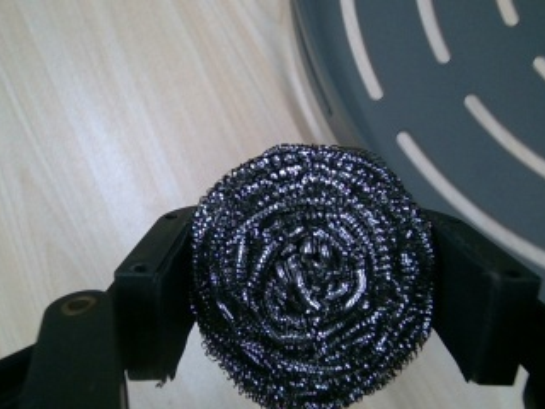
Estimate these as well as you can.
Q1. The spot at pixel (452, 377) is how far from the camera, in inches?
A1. 7.3

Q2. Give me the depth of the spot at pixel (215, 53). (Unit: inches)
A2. 8.1

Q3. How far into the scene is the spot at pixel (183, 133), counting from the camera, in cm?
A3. 20.3

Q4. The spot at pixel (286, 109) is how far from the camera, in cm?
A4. 20.0

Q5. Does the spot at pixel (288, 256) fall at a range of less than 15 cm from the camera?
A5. yep

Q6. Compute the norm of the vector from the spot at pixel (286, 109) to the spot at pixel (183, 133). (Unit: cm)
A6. 5.8

